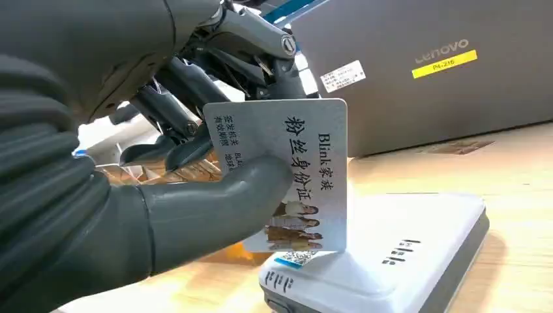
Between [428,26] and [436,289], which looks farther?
[428,26]

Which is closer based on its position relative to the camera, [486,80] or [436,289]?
[436,289]

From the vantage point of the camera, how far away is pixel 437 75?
37.1 cm

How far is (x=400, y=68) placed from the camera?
0.385 m

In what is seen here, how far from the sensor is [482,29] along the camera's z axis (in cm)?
32.7

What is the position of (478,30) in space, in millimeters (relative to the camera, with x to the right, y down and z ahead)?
(231, -155, 329)

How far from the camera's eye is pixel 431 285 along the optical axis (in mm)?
111

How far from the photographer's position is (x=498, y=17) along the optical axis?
31.6 cm

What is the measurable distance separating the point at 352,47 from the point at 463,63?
0.143m

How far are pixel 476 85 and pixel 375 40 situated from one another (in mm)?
142

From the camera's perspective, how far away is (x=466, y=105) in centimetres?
37.7

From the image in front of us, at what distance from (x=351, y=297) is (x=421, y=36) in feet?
1.163

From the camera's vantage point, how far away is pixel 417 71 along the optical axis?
37.8 cm

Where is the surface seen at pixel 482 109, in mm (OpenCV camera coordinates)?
(265, -70, 371)

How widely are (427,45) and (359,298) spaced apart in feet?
1.163

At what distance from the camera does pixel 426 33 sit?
0.350m

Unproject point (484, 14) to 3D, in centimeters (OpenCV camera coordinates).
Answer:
(23.1, -16.9, 32.0)

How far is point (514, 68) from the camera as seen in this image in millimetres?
334

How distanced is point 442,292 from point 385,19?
346mm

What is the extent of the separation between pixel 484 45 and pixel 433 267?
336 millimetres
